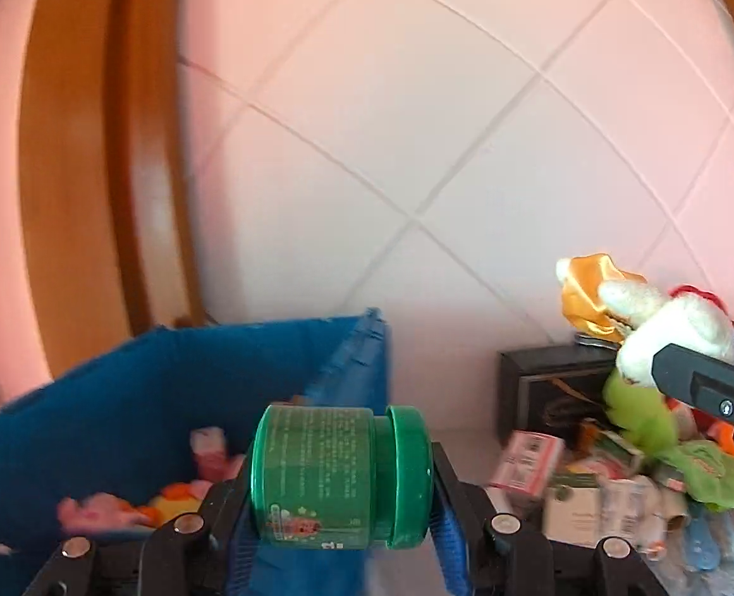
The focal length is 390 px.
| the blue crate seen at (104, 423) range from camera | 43.6 centimetres |
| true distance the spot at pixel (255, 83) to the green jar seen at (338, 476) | 78.9 centimetres |
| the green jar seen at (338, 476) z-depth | 8.6 centimetres |
